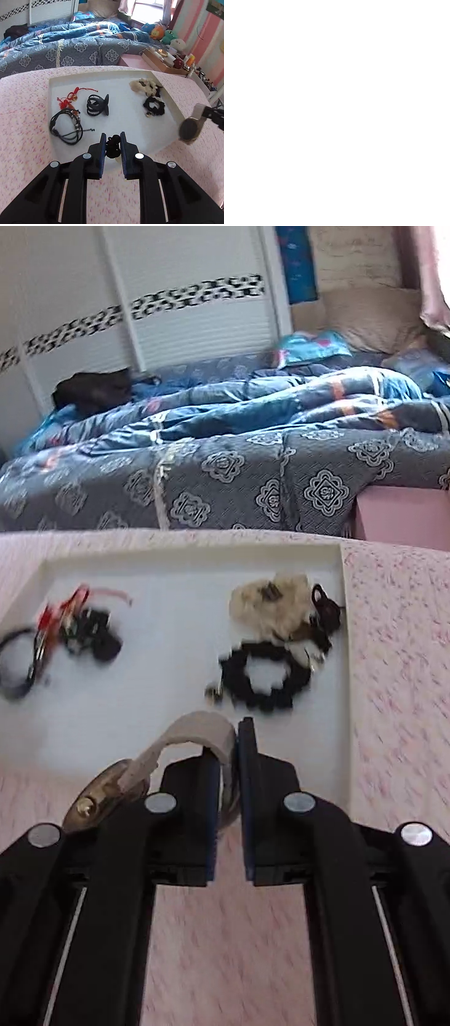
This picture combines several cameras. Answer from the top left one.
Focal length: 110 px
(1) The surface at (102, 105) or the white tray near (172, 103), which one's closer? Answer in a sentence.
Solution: When the white tray near (172, 103) and the surface at (102, 105) are compared by distance to the camera, the closer is the surface at (102, 105).
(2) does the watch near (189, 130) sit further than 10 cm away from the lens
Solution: Yes.
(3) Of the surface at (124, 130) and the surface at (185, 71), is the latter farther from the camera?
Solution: Yes.
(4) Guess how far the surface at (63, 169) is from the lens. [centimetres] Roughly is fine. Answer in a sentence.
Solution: From where the picture was taken, the surface at (63, 169) is about 6 cm away.
